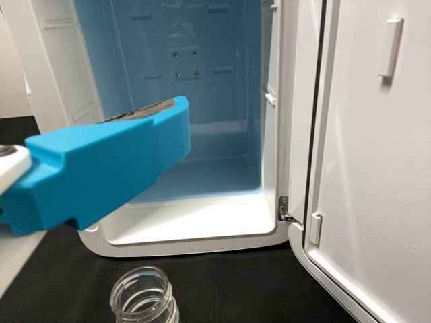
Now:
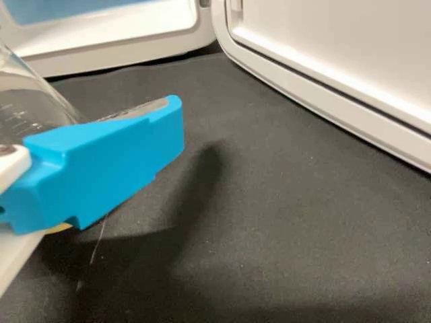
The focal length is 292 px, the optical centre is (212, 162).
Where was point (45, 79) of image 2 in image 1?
[143, 256]
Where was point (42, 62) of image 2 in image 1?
[146, 247]
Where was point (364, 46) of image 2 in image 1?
out of view
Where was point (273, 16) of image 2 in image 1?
[348, 263]
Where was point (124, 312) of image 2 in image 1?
out of view
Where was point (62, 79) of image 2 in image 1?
[157, 258]
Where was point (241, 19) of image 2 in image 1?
[317, 246]
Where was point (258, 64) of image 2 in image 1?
[331, 287]
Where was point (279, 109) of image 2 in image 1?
out of view
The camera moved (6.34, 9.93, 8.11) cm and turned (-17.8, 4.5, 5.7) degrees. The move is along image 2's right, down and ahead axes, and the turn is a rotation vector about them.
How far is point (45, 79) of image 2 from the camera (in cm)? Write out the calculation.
Same point in image 1: (143, 256)
Lens distortion: small
With the camera's turn undone = (143, 256) rotated by (17.8, -4.5, -5.7) degrees = (127, 170)
Shift in y = 170 - 79 = 91 px
Pixels from centre = 170 - 162 = 8 px
Depth = (focal length · move down - pixels from centre · move ahead) / shift = (292 · 9.93 - 8 · 8.11) / 91 = (2899.56 - 64.88) / 91 = 2834.68 / 91 = 31.2 cm
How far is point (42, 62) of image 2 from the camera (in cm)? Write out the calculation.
Same point in image 1: (146, 247)
Lens distortion: small
With the camera's turn undone = (146, 247) rotated by (17.8, -4.5, -5.7) degrees = (129, 162)
Shift in y = 162 - 62 = 100 px
Pixels from centre = 162 - 162 = 0 px
Depth = (focal length · move down - pixels from centre · move ahead) / shift = (292 · 9.93 - 0 · 8.11) / 100 = (2899.56 - 0) / 100 = 2899.56 / 100 = 29.0 cm
